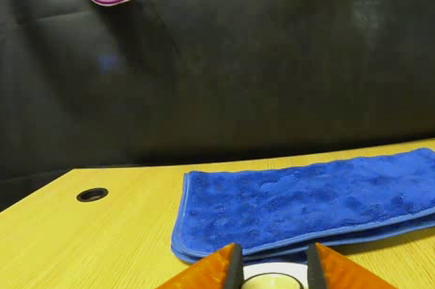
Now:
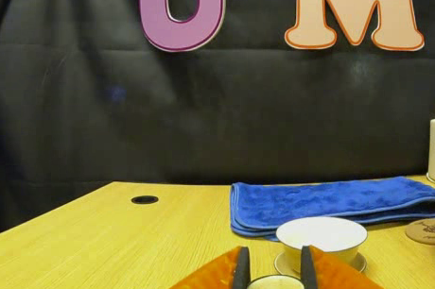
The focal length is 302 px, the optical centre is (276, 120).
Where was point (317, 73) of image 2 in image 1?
[299, 9]
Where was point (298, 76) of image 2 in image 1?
[273, 14]
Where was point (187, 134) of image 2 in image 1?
[142, 105]
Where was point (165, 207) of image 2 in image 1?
[110, 206]
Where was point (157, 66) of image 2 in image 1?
[101, 26]
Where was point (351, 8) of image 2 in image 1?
out of view
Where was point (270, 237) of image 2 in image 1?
hidden
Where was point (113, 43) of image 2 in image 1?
[51, 8]
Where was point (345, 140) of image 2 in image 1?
[347, 96]
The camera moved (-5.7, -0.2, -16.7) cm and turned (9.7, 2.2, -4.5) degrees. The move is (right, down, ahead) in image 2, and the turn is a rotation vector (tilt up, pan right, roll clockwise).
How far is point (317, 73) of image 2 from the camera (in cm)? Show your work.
In image 1: (299, 9)
Lens distortion: too large to triangulate
Depth: about 66.0 cm
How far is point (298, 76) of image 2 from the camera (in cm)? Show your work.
In image 1: (273, 14)
Lens distortion: too large to triangulate
Depth: about 65.8 cm
